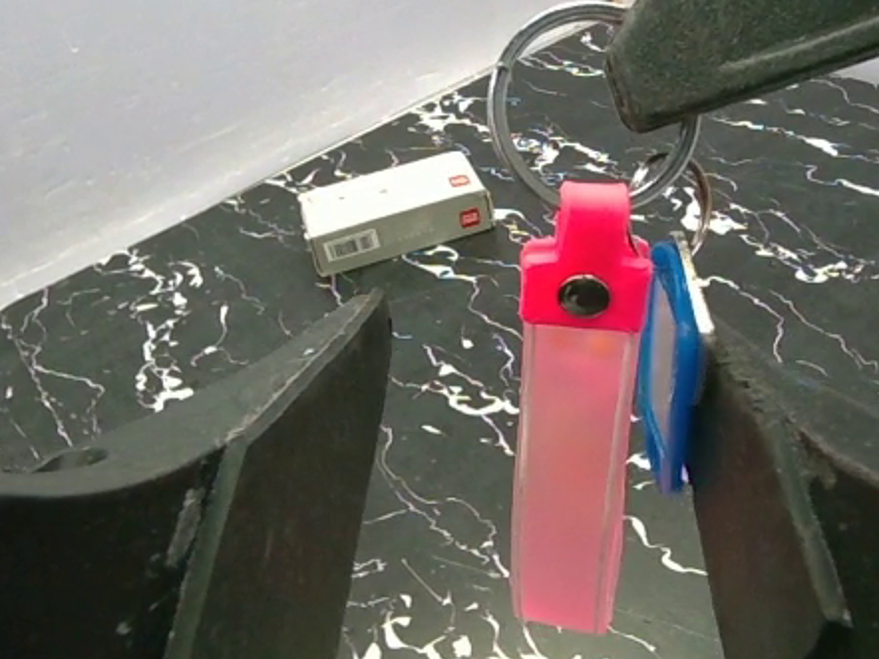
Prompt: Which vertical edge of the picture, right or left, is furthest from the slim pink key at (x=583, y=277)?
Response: left

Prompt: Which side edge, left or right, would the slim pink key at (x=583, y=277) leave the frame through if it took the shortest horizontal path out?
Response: right

